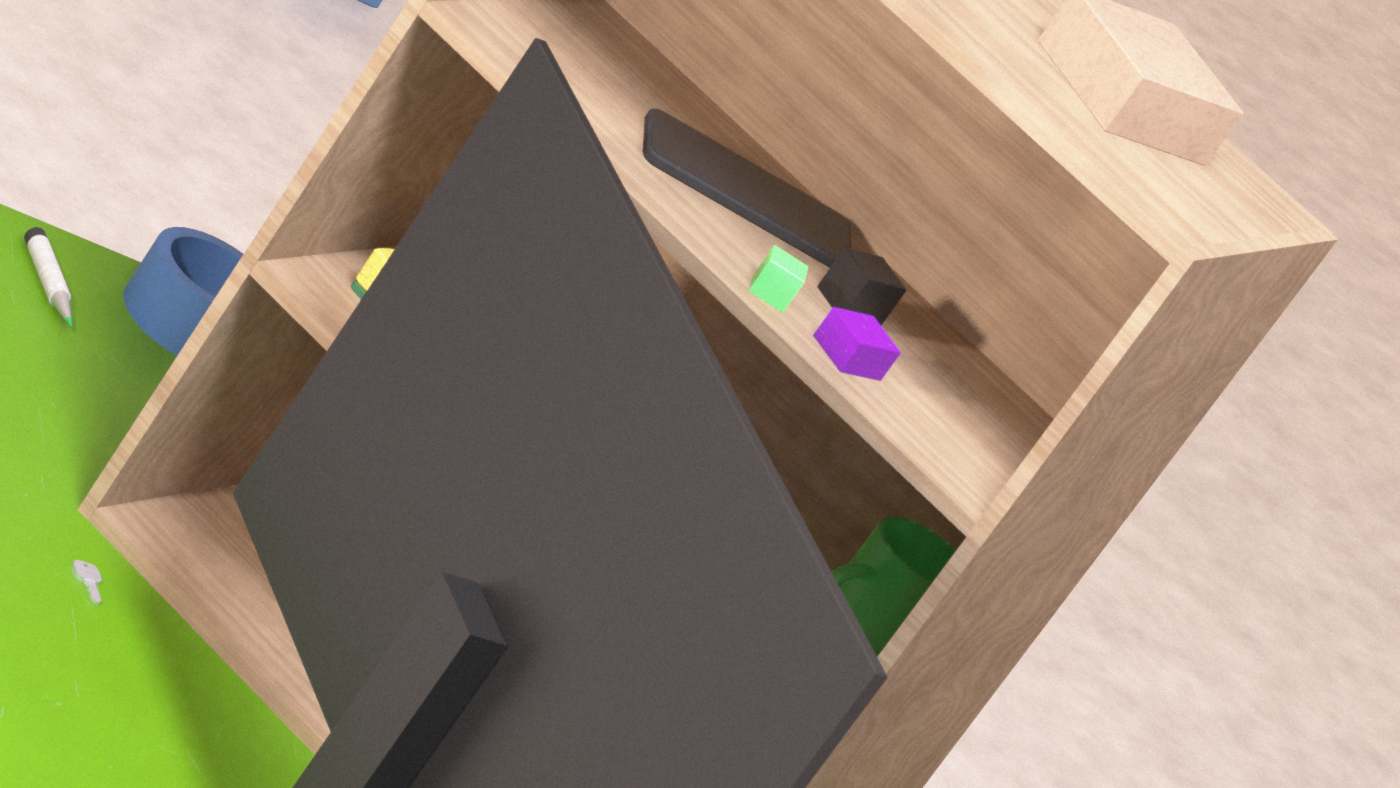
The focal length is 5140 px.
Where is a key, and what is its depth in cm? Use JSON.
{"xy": [88, 578], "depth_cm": 321.3}
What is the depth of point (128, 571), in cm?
325.5
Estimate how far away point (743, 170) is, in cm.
316.1
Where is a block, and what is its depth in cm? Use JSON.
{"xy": [778, 278], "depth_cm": 303.1}
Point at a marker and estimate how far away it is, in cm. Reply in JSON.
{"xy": [49, 271], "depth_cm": 349.1}
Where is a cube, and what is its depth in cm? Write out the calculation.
Location: (862, 284)
Endpoints: (832, 264), (893, 308)
Span in the image = sqrt((893 - 832)**2 + (308 - 264)**2) = 75 px
Actual span ~ 4.5 cm
Distance from the camera = focal length * actual span / span in the image = 5140 * 4.5 / 75 = 308.4 cm
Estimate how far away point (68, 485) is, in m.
3.299
